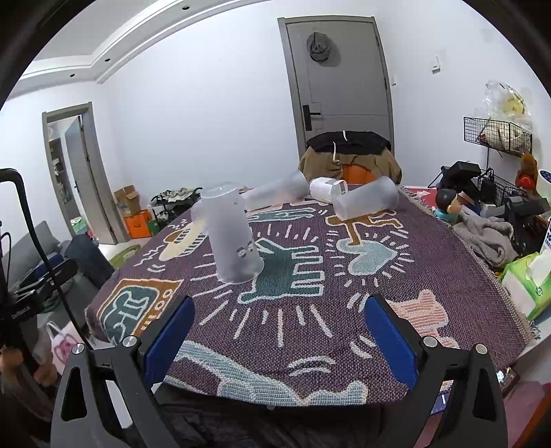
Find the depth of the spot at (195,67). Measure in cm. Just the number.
144.4
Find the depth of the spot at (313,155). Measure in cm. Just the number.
115.3
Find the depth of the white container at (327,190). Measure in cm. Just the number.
53.7
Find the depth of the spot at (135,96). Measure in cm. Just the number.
159.9
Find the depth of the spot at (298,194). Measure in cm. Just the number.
61.7
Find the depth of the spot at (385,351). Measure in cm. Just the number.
8.0
